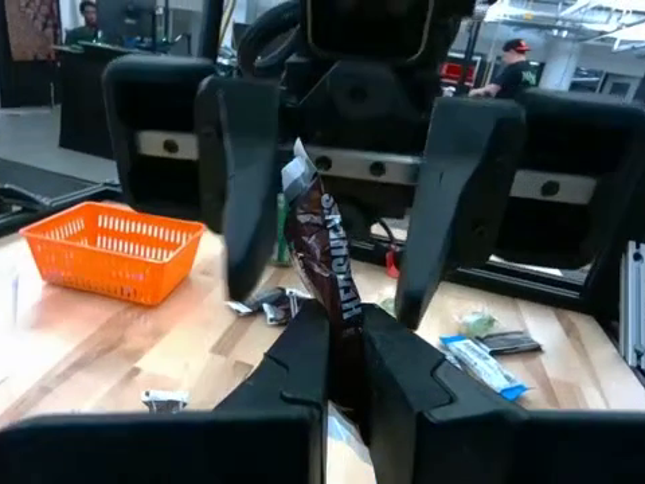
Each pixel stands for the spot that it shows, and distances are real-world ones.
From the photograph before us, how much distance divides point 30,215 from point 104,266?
21.6 centimetres

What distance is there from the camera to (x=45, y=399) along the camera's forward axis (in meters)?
0.292

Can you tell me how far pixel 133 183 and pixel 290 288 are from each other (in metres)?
0.310

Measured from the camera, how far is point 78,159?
3.811 m

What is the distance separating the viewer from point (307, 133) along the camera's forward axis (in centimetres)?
16.5

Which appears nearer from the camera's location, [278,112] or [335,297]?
[335,297]

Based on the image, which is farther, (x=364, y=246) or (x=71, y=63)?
(x=71, y=63)

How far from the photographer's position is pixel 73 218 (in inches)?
18.56

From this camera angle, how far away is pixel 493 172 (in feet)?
0.460

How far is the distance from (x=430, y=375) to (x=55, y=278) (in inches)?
17.63

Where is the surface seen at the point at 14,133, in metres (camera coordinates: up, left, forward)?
(1.079, 3.075, 4.176)

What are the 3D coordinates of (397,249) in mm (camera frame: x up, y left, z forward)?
(-10, -103, 612)

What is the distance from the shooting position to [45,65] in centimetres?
482.9

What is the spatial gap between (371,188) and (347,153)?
18 mm

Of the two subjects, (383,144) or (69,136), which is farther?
(69,136)

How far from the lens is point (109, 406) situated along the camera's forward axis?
0.977 feet

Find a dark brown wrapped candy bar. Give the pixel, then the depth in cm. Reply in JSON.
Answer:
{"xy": [316, 249], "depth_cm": 9.9}

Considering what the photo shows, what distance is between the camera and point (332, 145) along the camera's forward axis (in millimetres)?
165
